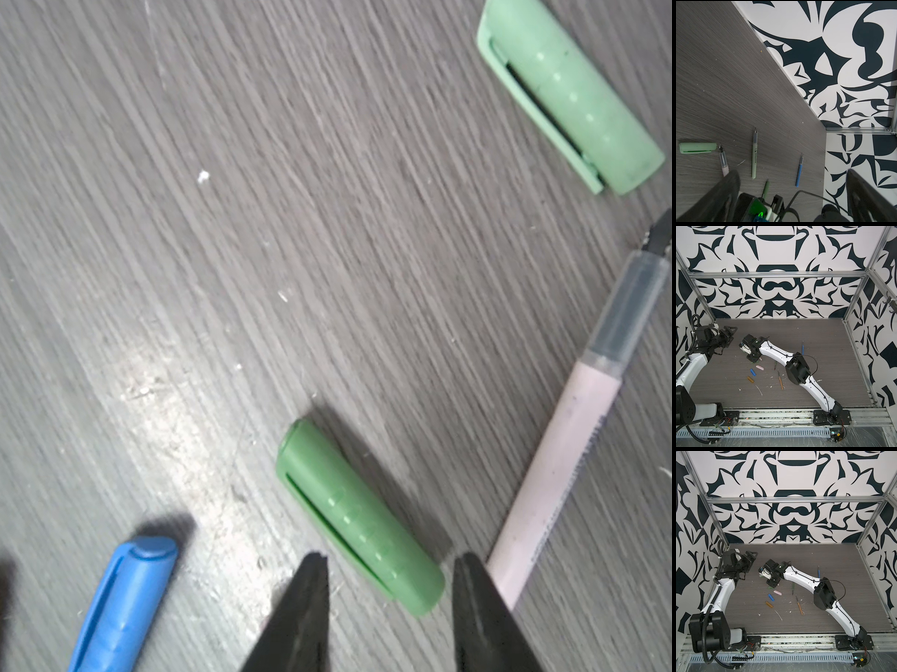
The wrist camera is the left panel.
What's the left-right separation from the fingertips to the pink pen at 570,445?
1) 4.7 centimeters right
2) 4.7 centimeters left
1
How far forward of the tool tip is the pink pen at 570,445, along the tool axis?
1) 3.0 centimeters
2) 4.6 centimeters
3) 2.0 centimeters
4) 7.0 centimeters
1
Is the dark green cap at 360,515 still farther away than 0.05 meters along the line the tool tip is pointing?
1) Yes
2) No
2
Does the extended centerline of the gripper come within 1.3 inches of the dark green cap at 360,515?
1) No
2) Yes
2
